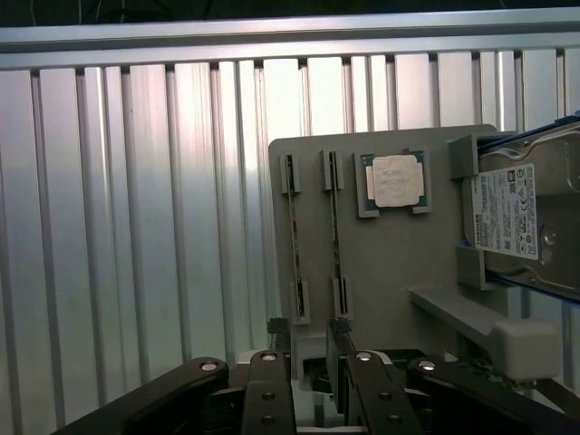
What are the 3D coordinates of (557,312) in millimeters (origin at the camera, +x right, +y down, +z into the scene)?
(255, 86, 334)

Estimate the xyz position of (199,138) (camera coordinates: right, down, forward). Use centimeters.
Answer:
(-8.0, -7.5, 32.0)

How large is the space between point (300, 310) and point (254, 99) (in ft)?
0.626

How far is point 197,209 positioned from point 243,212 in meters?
0.042

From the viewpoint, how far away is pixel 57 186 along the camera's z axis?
0.317m

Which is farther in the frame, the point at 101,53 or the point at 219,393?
the point at 101,53

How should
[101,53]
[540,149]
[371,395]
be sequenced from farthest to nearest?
[101,53] > [540,149] > [371,395]

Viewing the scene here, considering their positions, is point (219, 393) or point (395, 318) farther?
point (395, 318)

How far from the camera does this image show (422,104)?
325mm

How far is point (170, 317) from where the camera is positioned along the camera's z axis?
0.321 meters

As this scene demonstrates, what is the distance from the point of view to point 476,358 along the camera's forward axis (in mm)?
296

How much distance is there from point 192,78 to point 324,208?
0.548 ft

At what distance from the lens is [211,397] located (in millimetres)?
95

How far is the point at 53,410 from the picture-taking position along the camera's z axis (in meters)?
0.320

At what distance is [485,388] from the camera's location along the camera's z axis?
0.290 ft

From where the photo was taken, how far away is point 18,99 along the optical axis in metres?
0.316

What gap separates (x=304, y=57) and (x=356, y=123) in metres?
0.077

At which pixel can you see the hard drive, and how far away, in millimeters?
(512, 213), 247 millimeters
